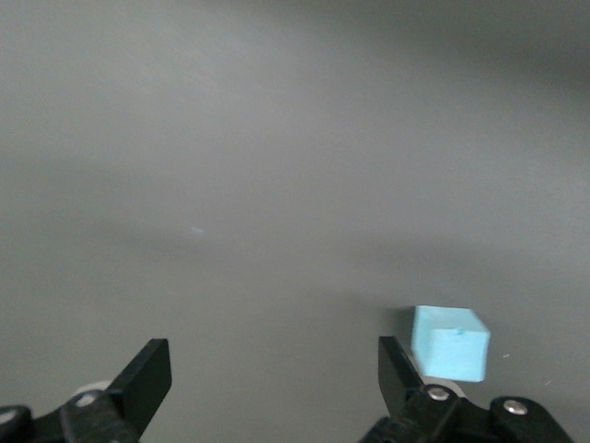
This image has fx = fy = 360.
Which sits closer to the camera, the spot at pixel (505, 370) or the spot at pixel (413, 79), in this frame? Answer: The spot at pixel (413, 79)
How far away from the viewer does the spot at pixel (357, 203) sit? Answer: 40.7cm
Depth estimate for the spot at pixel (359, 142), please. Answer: 39.2cm
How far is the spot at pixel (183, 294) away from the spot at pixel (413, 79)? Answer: 36.7cm
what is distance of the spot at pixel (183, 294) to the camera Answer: 45.1cm
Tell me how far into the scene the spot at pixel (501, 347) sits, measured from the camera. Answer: 42.6cm
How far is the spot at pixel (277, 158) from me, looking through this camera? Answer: 40.4cm
